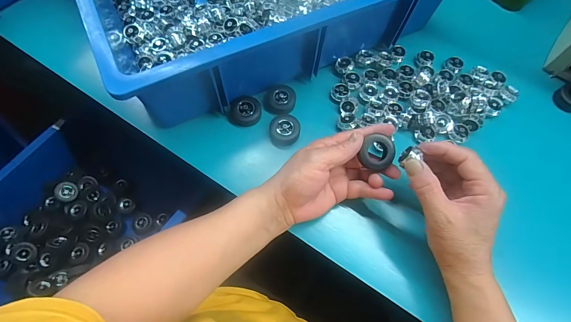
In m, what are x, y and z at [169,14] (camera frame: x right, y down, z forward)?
(-0.165, -0.207, 0.438)

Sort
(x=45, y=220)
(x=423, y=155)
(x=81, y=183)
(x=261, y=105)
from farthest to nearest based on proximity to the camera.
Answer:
(x=81, y=183), (x=45, y=220), (x=261, y=105), (x=423, y=155)

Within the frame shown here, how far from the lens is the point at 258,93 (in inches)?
16.02

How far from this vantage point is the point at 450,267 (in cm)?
28.0

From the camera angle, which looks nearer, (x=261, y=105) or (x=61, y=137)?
(x=261, y=105)

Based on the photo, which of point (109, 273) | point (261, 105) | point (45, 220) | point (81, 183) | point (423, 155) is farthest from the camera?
point (81, 183)

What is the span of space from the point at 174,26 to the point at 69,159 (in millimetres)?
352

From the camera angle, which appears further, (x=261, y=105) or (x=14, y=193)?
(x=14, y=193)

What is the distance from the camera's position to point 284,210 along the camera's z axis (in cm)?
31.0

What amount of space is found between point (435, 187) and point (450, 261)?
68 mm

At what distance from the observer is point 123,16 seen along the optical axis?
441 mm

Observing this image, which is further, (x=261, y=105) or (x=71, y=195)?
(x=71, y=195)

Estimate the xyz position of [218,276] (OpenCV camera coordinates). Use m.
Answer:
(-0.064, 0.111, 0.296)

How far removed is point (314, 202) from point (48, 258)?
19.33 inches

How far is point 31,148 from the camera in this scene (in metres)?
0.532

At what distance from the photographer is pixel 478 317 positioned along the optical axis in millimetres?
267

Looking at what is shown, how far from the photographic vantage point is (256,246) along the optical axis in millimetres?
313

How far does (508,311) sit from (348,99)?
0.880 ft

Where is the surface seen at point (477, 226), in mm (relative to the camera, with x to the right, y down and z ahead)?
(168, 57, 271)

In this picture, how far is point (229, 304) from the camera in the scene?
1.316 feet

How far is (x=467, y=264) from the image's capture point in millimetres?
274

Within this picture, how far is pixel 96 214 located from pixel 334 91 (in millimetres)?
466

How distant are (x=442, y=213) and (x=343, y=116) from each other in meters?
0.169
